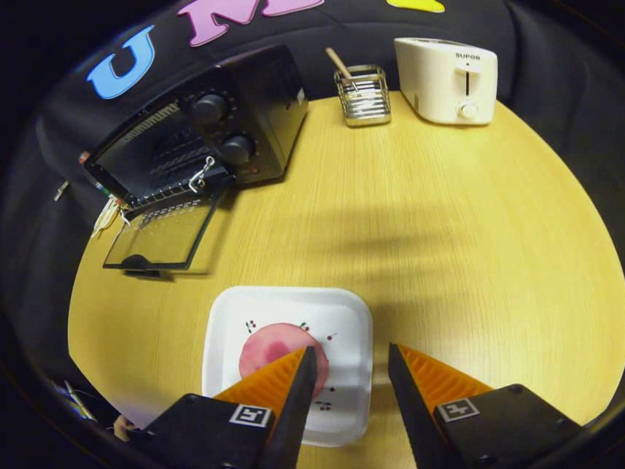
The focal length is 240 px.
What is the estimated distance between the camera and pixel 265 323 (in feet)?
0.665

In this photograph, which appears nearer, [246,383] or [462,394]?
[462,394]

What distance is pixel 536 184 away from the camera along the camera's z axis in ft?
0.649

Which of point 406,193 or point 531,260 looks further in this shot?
point 406,193

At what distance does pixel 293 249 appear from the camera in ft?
0.810

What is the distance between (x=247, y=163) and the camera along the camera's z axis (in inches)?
10.92

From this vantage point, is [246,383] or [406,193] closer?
[246,383]

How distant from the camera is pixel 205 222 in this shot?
24.8 centimetres

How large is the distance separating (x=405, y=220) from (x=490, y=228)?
0.311 feet

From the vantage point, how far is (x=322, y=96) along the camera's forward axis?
0.496 meters

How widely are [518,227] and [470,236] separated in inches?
2.70

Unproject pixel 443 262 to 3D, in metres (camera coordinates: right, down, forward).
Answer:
(0.120, 0.029, 0.192)

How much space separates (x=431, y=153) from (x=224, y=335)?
1.166 feet

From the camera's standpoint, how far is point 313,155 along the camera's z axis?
0.331 meters

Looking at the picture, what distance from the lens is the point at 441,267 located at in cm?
19.0

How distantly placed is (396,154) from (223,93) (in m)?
0.236

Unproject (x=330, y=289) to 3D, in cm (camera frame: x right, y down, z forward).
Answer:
(1.4, 5.3, 19.2)
